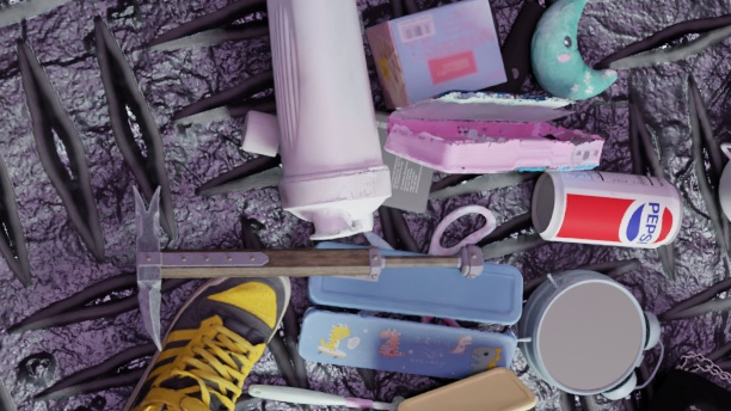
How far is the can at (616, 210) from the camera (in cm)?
106.2
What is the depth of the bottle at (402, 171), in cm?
99.7
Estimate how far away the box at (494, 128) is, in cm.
95.6
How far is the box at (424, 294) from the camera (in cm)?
103.4
